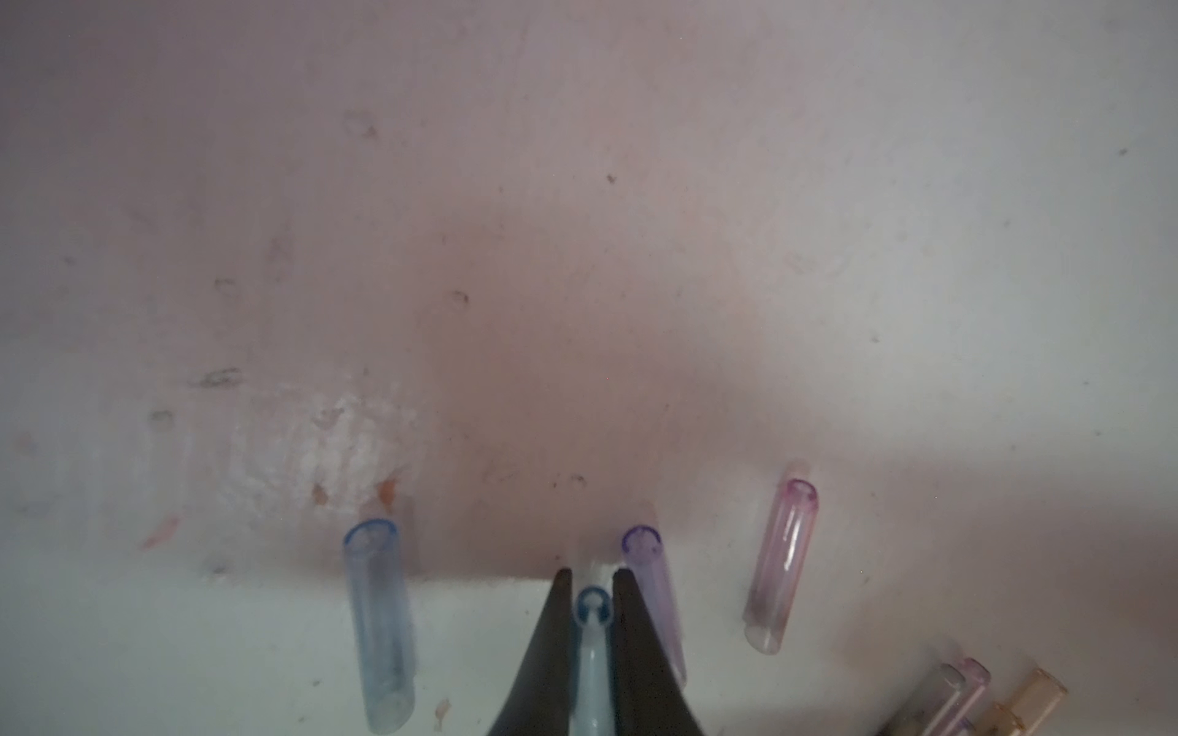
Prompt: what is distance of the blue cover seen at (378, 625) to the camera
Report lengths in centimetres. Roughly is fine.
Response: 9cm.

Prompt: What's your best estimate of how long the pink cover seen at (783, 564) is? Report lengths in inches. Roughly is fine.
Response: 2in.

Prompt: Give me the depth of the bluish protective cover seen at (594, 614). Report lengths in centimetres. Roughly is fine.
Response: 9cm.

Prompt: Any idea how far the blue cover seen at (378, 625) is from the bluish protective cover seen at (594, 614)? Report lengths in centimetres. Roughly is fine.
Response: 5cm.

